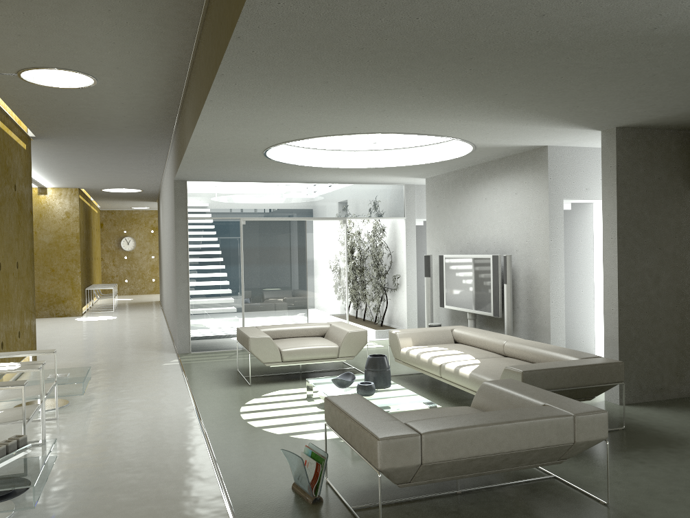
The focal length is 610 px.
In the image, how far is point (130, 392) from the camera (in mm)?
6874

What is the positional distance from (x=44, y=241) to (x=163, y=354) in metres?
7.85

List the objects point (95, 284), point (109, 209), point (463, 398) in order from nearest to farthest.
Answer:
point (463, 398), point (95, 284), point (109, 209)

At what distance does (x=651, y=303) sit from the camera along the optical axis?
19.9 feet

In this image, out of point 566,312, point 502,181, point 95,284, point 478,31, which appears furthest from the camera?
point 95,284

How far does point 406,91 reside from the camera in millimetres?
4404

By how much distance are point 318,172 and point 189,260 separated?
8.28 ft

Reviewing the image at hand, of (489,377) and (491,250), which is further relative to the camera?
(491,250)

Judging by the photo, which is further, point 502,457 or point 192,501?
point 192,501

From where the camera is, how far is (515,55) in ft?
11.9

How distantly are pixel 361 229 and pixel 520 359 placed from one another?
6257 mm

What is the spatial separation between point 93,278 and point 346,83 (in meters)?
17.2

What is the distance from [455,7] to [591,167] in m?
4.80

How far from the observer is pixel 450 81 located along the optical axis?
418 cm

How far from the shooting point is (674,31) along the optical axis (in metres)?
3.28

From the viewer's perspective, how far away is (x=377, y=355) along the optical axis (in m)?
6.12

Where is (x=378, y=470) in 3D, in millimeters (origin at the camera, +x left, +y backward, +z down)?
(-176, -3192, 1107)

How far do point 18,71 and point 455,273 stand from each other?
18.9ft

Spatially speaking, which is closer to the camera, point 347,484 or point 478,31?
point 478,31

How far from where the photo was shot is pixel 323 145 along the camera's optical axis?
323 inches

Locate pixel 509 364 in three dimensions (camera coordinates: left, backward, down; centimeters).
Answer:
(-159, -587, 102)

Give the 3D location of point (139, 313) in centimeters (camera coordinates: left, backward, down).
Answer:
(543, -1609, 144)

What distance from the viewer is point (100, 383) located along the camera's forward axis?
7.39 meters
